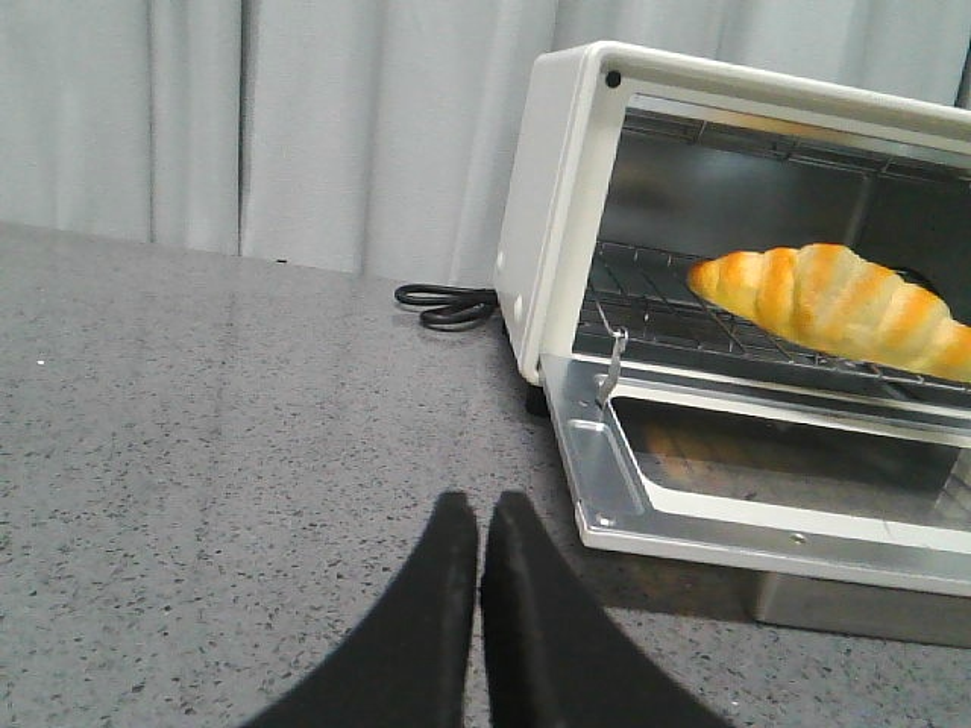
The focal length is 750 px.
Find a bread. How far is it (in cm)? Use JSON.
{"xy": [821, 296], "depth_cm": 37.6}
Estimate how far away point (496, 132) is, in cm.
63.5
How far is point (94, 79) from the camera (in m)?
0.606
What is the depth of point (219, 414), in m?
0.373
